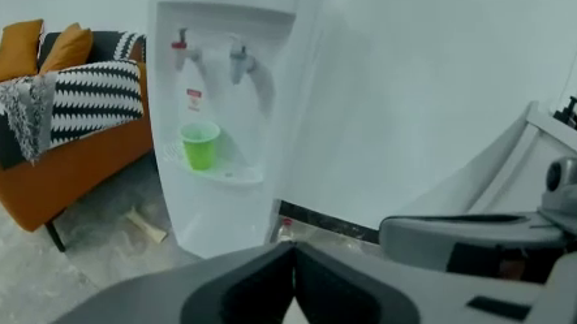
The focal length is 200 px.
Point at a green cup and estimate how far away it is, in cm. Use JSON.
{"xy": [199, 159], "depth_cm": 33.9}
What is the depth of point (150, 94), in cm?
33.8
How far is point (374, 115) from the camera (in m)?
0.573
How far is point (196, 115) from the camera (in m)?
0.370
